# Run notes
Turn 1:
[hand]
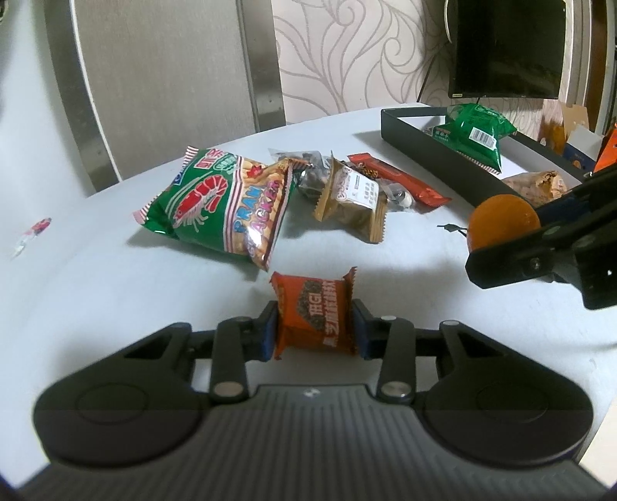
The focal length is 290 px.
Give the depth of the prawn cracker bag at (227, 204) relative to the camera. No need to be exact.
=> 19 centimeters
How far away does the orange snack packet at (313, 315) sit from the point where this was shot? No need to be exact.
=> 14 centimeters
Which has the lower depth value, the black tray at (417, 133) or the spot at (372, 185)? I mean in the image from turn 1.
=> The spot at (372, 185)
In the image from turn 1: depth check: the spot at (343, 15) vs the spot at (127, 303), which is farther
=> The spot at (343, 15)
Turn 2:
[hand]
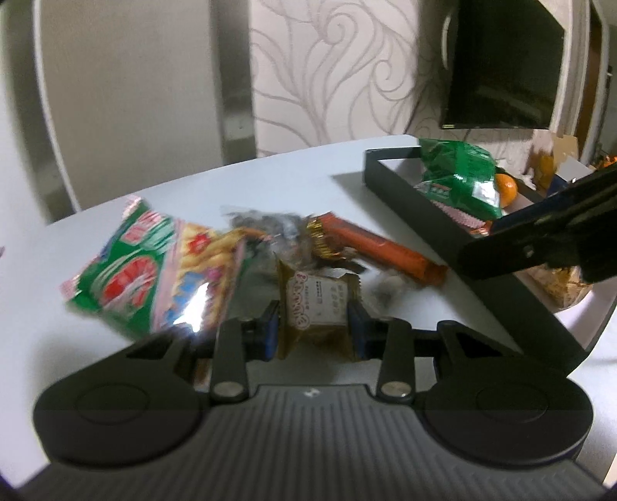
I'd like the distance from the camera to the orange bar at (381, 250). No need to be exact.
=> 22 centimeters
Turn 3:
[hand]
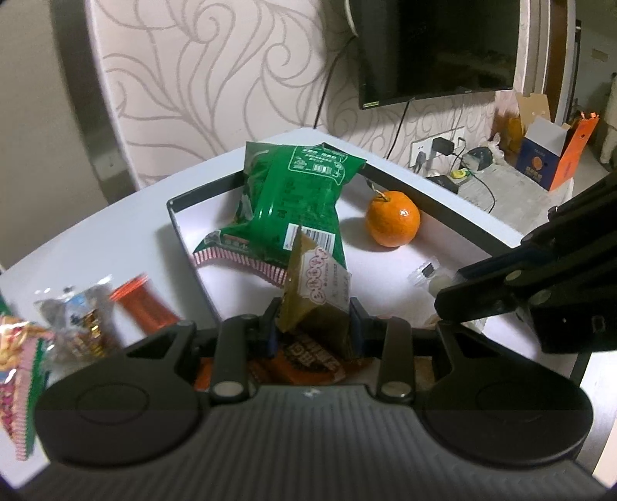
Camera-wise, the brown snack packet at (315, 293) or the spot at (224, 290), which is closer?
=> The brown snack packet at (315, 293)
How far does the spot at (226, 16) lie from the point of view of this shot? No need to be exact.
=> 36 centimeters
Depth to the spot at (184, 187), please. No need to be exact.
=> 32 centimeters
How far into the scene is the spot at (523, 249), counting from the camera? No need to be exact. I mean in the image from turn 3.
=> 11 centimeters
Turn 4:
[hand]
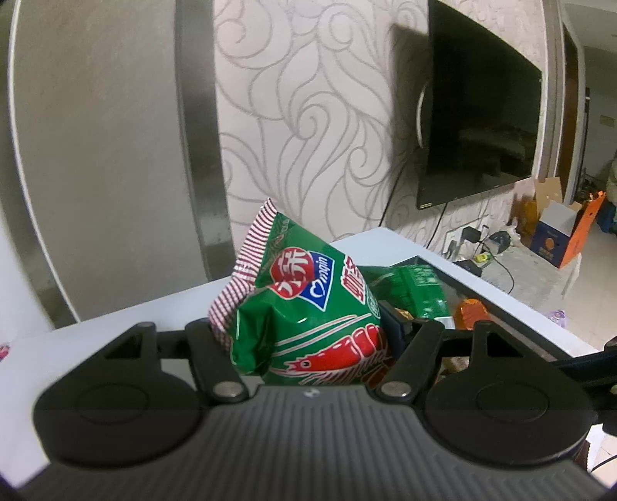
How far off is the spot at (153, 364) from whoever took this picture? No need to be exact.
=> 7 centimeters
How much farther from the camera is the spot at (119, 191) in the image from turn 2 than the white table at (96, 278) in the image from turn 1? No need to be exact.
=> 18 centimeters
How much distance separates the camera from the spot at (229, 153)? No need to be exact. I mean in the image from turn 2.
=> 44 centimeters
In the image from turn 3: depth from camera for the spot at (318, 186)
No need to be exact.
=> 19 centimeters
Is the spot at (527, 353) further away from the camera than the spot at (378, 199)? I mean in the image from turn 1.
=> No
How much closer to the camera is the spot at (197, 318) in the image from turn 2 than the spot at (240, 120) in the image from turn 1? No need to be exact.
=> 34 centimeters
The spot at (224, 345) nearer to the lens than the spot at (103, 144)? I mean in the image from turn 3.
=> Yes
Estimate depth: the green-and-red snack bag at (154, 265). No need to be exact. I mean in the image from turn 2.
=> 14 centimeters
